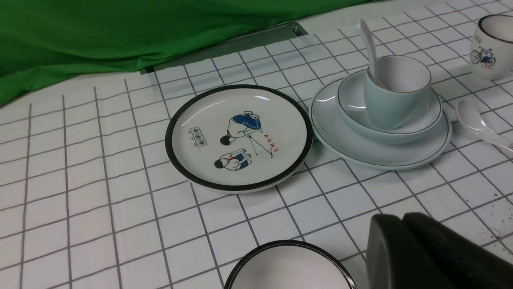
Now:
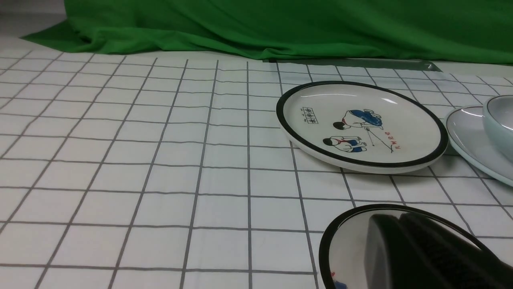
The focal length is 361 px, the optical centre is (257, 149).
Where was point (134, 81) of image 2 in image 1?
[17, 147]
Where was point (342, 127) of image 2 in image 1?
[228, 142]
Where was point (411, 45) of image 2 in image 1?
[275, 14]
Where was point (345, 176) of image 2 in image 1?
[239, 196]
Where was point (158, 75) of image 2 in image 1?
[39, 129]
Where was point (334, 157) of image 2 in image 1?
[224, 189]
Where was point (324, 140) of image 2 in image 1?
[215, 163]
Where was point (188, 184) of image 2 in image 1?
[108, 256]
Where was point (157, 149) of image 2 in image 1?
[68, 228]
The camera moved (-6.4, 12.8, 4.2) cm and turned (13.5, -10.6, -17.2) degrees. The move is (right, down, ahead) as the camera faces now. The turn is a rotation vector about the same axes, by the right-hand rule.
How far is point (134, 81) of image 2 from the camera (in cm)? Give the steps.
In image 1: (17, 147)
Lens distortion: small
Without the rotation = (17, 147) rotated by (-13.5, 10.6, 17.2) degrees = (100, 172)
Shift in y = 172 - 81 = 91 px
Pixels from centre = 172 - 149 = 23 px
Depth = (focal length · move down - pixels from centre · move ahead) / shift = (361 · 12.8 - 23 · 4.2) / 91 = (4620.8 - 96.6) / 91 = 4524.2 / 91 = 49.7 cm
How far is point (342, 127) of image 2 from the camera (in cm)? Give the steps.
In image 1: (228, 142)
Lens distortion: small
Without the rotation = (228, 142) rotated by (-13.5, 10.6, 17.2) degrees = (285, 229)
Shift in y = 229 - 127 = 102 px
Pixels from centre = 229 - 149 = 80 px
Depth = (focal length · move down - pixels from centre · move ahead) / shift = (361 · 12.8 - 80 · 4.2) / 102 = (4620.8 - 336) / 102 = 4284.8 / 102 = 42.0 cm
